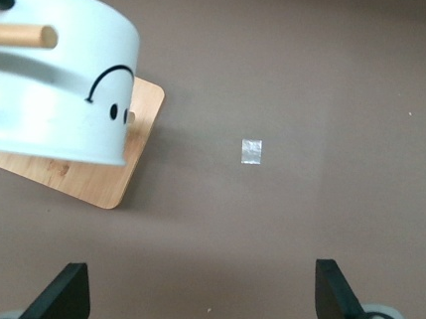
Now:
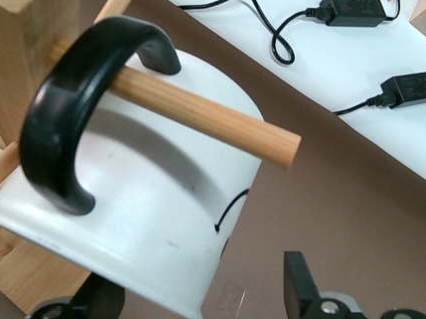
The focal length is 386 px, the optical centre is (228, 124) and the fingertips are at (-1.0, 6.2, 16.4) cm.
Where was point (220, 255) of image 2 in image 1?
[110, 117]
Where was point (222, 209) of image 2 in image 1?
[88, 86]
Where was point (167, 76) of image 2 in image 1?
[6, 12]
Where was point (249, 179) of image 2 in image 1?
[120, 57]
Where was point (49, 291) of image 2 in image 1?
[106, 187]
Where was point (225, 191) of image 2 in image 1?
[86, 74]
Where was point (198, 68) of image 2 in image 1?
out of view
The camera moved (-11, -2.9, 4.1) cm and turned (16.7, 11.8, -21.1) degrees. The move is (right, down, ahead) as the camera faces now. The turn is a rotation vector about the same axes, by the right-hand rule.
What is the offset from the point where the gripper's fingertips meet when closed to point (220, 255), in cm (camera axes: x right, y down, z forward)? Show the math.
Same point in image 1: (110, 117)
Lens distortion: small
Corrected for the turn = (110, 117) rotated by (-16.7, -11.8, 21.1) degrees = (4, 171)
Shift in x = 4 − 220 = -216 px
Pixels from centre = 4 − 228 = -224 px
Depth = (focal length × move right − pixels from centre × move ahead) ÷ shift = (386 × (-11) − (-224) × 4.1) ÷ (-216) = (-4246 − (-918.4)) ÷ (-216) = -3327.6 ÷ (-216) = 15.4 cm
Right of the camera = (x − centre x) × depth ÷ focal length = (220 − 228) × 15.4 ÷ 386 = -0.3 cm
Down from the camera = (y − centre y) × depth ÷ focal length = (255 − 124) × 15.4 ÷ 386 = 5.2 cm
Offset = (right, down, depth) − fingertips = (-0.3, 5.2, 15.4) − (-1.0, 6.2, 16.4) = (0.7, -1.0, -1.0) cm
Between the fingers? maybe
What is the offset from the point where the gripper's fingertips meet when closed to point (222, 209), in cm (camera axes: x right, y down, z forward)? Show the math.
Same point in image 1: (88, 86)
Lens distortion: small
Corrected for the turn = (88, 86) rotated by (-16.7, -11.8, 21.1) degrees = (-3, 131)
Shift in x = -3 − 222 = -225 px
Pixels from centre = -3 − 228 = -231 px
Depth = (focal length × move right − pixels from centre × move ahead) ÷ shift = (386 × (-11) − (-231) × 4.1) ÷ (-225) = (-4246 − (-947.1)) ÷ (-225) = -3298.9 ÷ (-225) = 14.7 cm
Right of the camera = (x − centre x) × depth ÷ focal length = (222 − 228) × 14.7 ÷ 386 = -0.2 cm
Down from the camera = (y − centre y) × depth ÷ focal length = (209 − 124) × 14.7 ÷ 386 = 3.2 cm
Offset = (right, down, depth) − fingertips = (-0.2, 3.2, 14.7) − (-1.0, 6.2, 16.4) = (0.8, -3.0, -1.7) cm
Between the fingers? no
